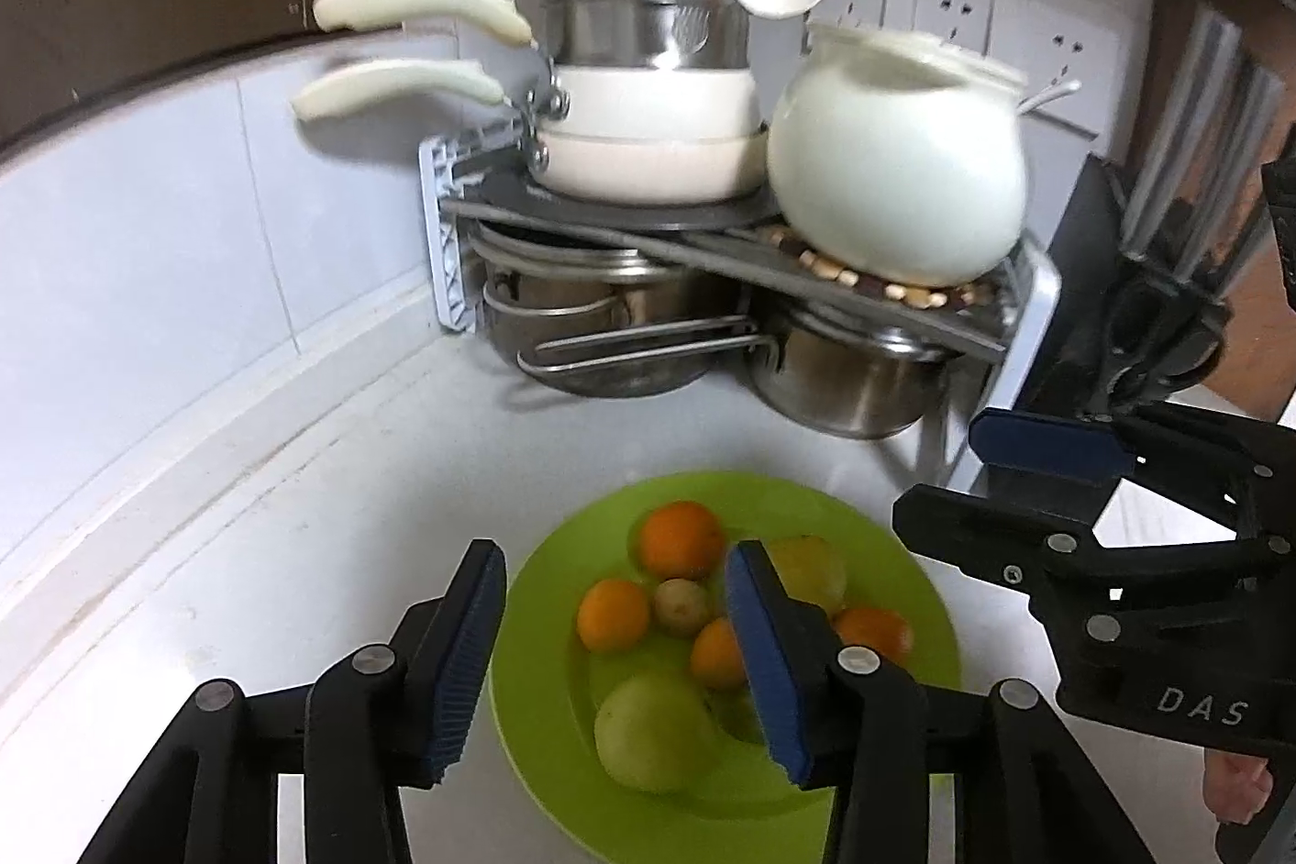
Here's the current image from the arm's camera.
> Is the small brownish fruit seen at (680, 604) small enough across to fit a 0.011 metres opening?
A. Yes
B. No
B. No
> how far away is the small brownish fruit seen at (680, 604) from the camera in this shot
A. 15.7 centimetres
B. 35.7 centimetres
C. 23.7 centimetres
C. 23.7 centimetres
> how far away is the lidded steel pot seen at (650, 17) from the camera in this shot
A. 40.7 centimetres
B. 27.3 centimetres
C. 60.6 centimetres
B. 27.3 centimetres
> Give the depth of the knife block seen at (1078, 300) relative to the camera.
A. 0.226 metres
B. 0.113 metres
A. 0.226 metres
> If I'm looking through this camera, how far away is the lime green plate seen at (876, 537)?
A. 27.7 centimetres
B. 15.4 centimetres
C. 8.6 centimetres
A. 27.7 centimetres
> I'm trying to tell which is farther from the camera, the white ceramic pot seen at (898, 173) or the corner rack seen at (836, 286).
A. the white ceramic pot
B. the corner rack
B. the corner rack
